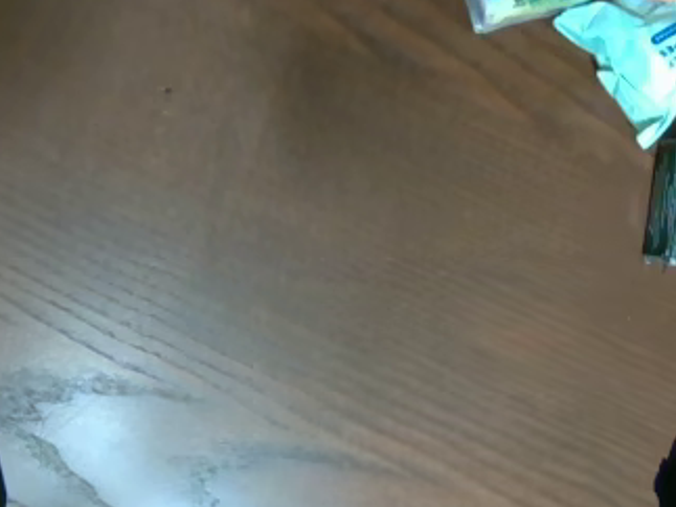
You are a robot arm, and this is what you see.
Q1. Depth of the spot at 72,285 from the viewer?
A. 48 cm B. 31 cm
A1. B. 31 cm

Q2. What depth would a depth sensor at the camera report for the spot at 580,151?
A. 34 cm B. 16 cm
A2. A. 34 cm

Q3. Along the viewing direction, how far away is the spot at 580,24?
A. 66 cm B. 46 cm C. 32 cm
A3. C. 32 cm

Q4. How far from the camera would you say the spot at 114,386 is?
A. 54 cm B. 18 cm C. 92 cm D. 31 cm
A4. D. 31 cm

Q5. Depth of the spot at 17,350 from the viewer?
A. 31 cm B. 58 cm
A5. A. 31 cm

